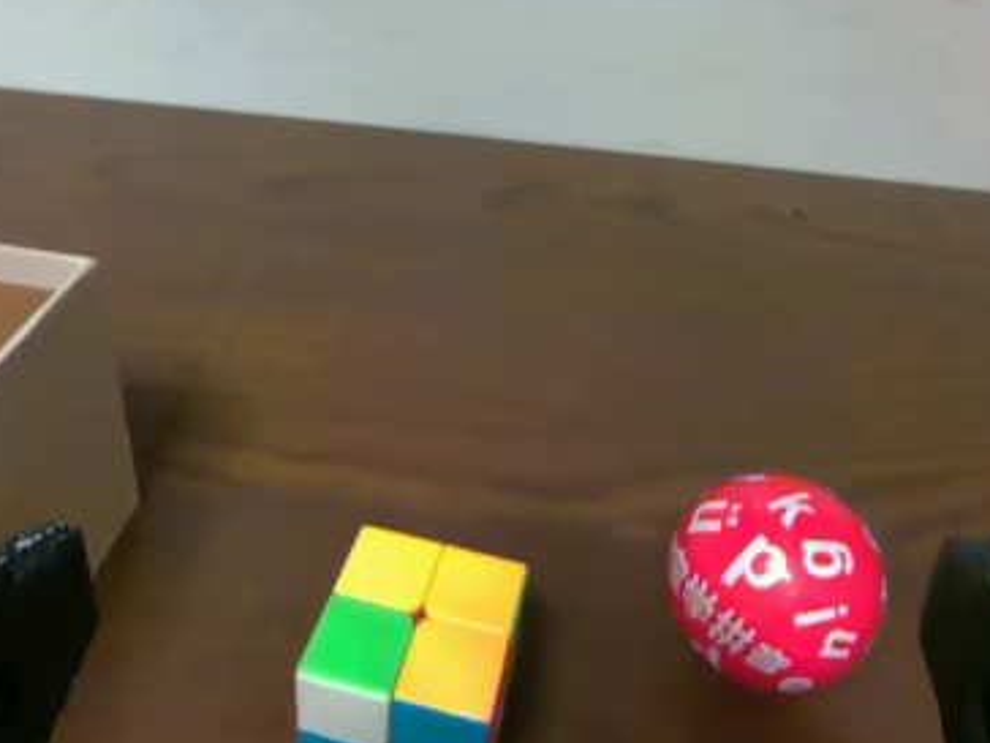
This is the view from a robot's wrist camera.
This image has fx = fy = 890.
In a photo editor, should I drag the red lettered ball right or left to bring it horizontally closer to the colour cube at <403, 670>?
A. right
B. left
B. left
Hit the red lettered ball sideways toward the nearest side edge of the frame. Which way is that, left or right?
A. left
B. right
B. right
